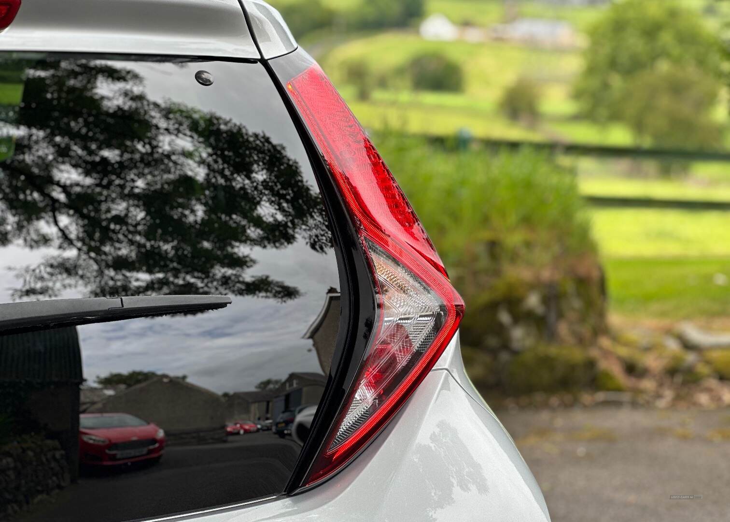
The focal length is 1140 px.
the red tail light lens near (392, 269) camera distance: 1.45 m.
